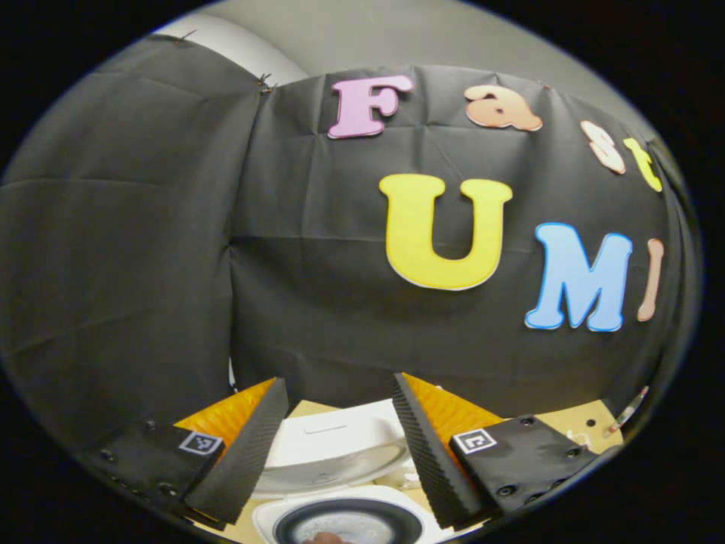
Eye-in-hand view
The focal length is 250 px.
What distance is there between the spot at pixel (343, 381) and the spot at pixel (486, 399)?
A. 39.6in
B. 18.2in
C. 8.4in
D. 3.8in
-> B.
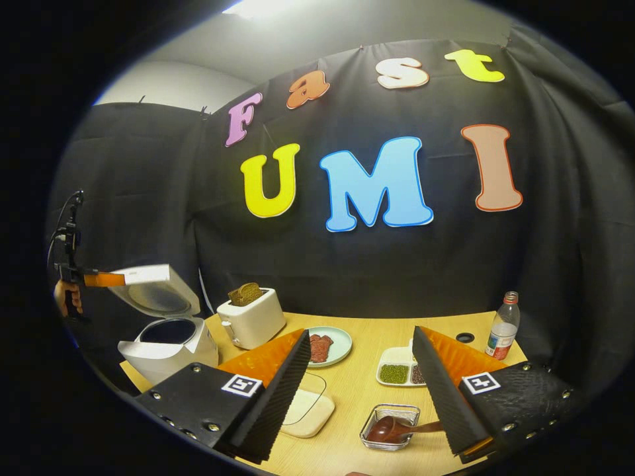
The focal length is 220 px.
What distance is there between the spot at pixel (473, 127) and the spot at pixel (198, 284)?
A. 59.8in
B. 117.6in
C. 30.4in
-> A.
